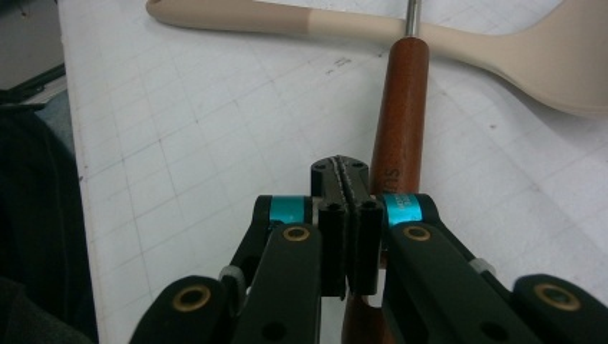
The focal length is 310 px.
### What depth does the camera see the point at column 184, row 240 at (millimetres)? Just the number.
147

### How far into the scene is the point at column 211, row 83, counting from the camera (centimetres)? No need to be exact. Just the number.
19

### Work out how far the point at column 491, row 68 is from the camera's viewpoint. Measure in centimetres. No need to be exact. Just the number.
14

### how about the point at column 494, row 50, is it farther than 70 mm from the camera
yes

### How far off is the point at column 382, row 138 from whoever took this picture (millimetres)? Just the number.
109

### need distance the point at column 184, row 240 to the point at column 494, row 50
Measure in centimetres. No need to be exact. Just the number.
17

